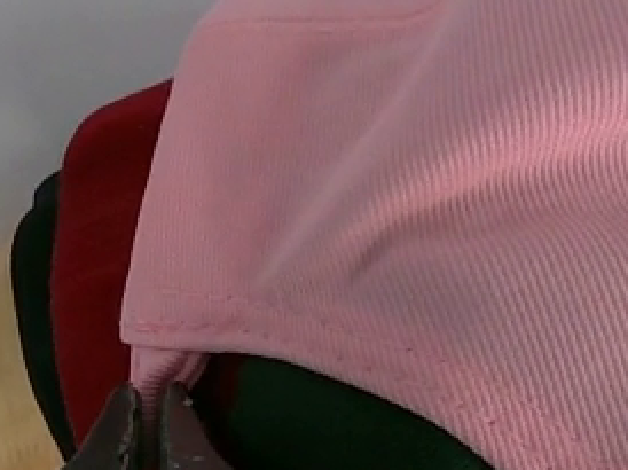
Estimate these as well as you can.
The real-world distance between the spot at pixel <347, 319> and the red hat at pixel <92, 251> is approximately 2.2 in.
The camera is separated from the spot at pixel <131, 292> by 5.7 in.
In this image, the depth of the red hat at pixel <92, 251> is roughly 6.4 in.
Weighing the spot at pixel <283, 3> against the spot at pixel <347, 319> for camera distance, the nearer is the spot at pixel <347, 319>.
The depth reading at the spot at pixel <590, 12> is 5.6 in.
